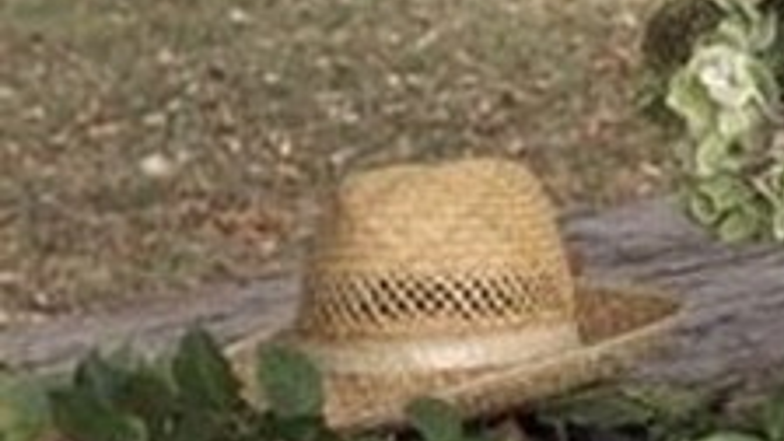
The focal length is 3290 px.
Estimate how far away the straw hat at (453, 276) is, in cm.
140.0
